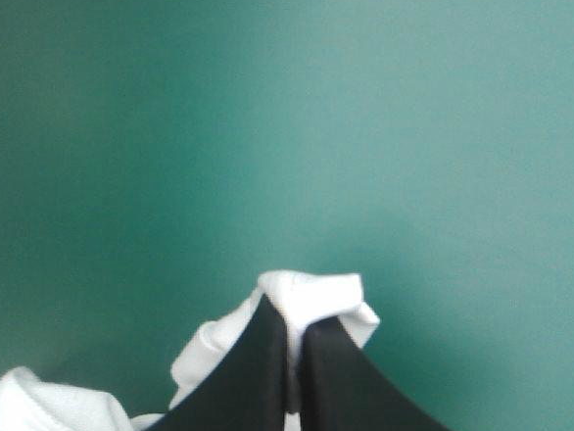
**Question:** Can you tell how far point <144, 83> is from the camera?
**Answer:** 21.0 cm.

**Question:** Depth to point <255, 172>, please.
**Answer:** It's about 19.6 cm away.

**Question:** depth check: point <271, 110> beyond point <477, 405>? Yes or no?
**Answer:** yes

